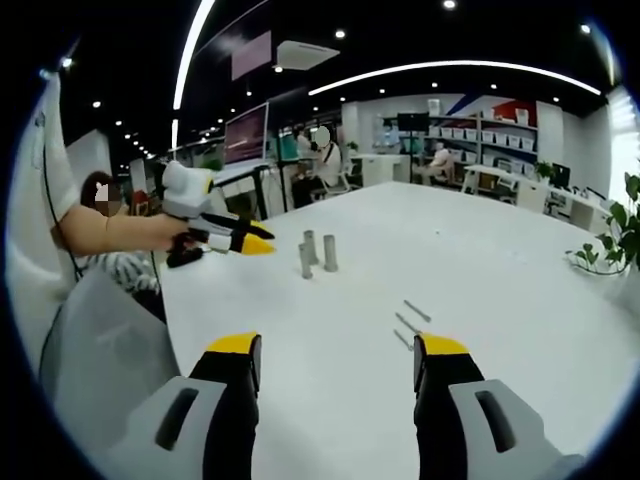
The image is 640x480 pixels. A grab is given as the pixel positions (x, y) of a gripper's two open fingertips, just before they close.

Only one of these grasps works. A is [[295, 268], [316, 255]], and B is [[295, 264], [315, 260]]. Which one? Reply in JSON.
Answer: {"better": "B", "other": "blocked"}

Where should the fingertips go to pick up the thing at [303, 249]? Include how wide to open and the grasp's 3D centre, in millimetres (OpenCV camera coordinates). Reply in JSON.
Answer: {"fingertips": [[295, 264], [315, 260]], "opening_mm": 35, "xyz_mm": [-44, 33, 373]}

